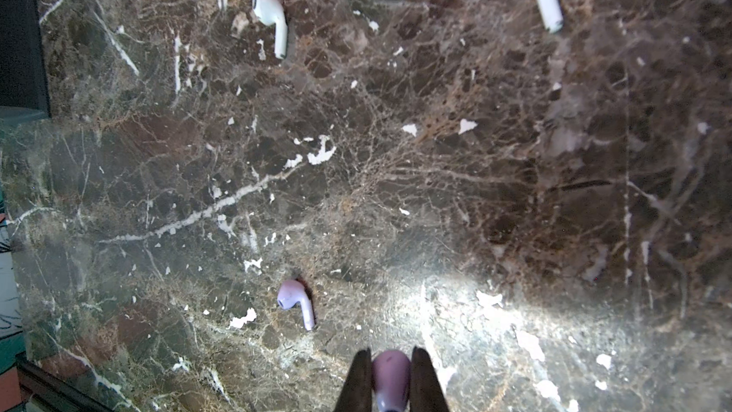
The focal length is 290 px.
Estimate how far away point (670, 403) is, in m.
0.115
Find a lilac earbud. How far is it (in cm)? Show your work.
Pixel: (291, 291)
Opposite edges: (281, 286), (313, 314)
Span in pixels = sqrt((313 - 281)^2 + (314 - 286)^2) = 43 px
Physical span: about 2.7 cm
Depth = focal length * physical span / span in pixels = 290 * 2.7 / 43 = 18.2 cm
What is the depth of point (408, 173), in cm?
15.2
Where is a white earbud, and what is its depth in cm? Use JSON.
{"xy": [268, 10], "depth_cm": 16.7}
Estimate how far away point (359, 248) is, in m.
0.169
